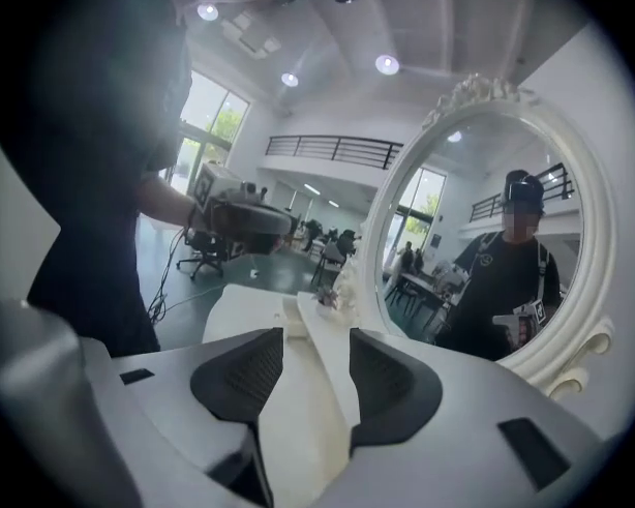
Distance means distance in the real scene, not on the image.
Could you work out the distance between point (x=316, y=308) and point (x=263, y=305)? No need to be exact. 0.20 m
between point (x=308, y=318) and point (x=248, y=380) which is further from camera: point (x=308, y=318)
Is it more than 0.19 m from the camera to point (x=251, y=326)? yep
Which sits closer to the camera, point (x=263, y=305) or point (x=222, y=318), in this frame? point (x=222, y=318)
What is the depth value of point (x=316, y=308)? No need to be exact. 0.51 m
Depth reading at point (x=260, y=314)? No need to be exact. 0.51 m
